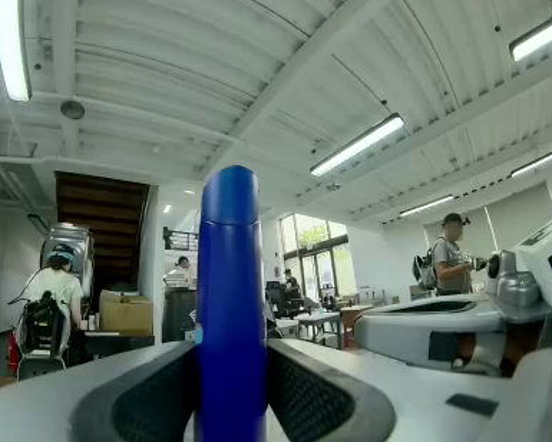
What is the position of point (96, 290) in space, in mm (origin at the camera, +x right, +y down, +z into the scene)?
(-2839, 1111, 2605)

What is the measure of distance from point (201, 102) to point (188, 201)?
1.671 m

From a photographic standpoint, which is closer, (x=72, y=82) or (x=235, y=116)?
(x=72, y=82)

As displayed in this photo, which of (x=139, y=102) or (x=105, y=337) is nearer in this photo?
(x=105, y=337)

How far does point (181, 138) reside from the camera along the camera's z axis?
2.210 meters

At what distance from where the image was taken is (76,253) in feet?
5.612

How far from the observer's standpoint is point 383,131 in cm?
204.9

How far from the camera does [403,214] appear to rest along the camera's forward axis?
4.563 meters

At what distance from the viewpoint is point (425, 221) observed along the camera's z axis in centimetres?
499.5

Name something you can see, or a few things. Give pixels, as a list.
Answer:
- bottle [234, 345]

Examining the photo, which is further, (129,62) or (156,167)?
(156,167)

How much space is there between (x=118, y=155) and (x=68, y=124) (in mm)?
750

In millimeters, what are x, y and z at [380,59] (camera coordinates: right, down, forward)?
(955, -1379, 1633)

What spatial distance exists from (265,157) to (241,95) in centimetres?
101.4

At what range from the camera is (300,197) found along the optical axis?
157.63 inches

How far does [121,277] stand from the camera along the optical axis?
2.953 meters

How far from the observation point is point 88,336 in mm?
1198

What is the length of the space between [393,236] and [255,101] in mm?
4899
